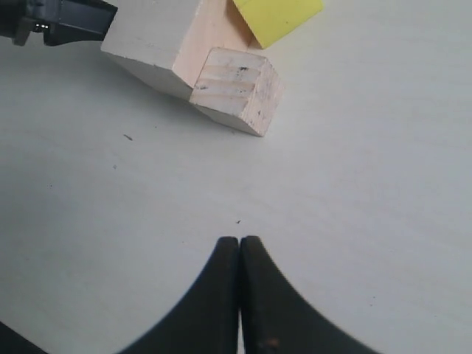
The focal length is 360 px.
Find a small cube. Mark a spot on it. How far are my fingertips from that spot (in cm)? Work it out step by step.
Where the fingertips would meet: at (239, 264), depth ≈ 12.0 cm
Small cube: at (238, 90), depth ≈ 26.9 cm
Ahead = object depth − fingertip depth = 26.9 − 12.0 = 14.9 cm
Right of the fingertips ≈ 0.1 cm
Down from the fingertips ≈ -8.7 cm
Straight-line distance = √(ahead² + right² + down²) = √(14.9² + 0.1² + (-8.7)²) = 17.3 cm
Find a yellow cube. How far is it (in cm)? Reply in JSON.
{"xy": [271, 18], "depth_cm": 30.2}
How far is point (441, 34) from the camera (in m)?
0.271
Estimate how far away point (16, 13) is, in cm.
26.2
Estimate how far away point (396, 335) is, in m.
0.236
